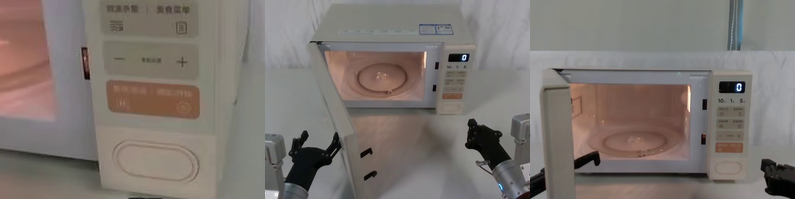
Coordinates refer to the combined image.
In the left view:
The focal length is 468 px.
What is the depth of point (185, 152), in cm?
29.9
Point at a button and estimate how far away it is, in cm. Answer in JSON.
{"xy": [155, 161], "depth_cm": 30.8}
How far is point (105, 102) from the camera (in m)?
0.30
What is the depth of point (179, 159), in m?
0.30
